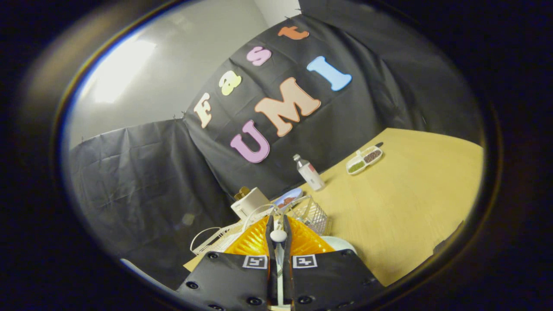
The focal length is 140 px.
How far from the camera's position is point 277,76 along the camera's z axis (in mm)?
804

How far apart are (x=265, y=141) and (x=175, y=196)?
2.736ft

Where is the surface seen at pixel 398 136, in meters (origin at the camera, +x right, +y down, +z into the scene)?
(0.479, -0.115, 0.410)

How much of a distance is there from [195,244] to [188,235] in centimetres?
9.0

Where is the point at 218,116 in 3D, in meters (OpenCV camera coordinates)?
(-0.521, -0.431, 1.067)

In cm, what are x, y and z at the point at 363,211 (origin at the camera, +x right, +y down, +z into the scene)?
(18.5, 12.6, 25.5)

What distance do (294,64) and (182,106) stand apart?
126.3cm

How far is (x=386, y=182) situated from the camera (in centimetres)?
27.9

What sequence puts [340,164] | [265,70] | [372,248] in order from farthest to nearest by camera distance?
[265,70]
[340,164]
[372,248]

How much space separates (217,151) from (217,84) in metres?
0.710

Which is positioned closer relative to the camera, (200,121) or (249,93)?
(249,93)

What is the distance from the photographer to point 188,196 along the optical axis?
2.908 feet

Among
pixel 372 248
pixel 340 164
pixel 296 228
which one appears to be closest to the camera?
pixel 296 228

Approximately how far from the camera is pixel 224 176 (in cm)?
115.2

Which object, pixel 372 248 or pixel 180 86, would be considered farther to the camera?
pixel 180 86

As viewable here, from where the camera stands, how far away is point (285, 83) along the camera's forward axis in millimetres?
801

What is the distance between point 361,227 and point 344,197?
6.43 inches

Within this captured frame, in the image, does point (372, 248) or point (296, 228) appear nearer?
point (296, 228)

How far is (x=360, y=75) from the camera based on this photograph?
1.826 ft

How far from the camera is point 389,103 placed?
544 mm

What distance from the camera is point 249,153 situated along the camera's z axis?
1052 millimetres

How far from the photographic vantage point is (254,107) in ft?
3.064

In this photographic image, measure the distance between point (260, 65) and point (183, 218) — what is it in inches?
55.22
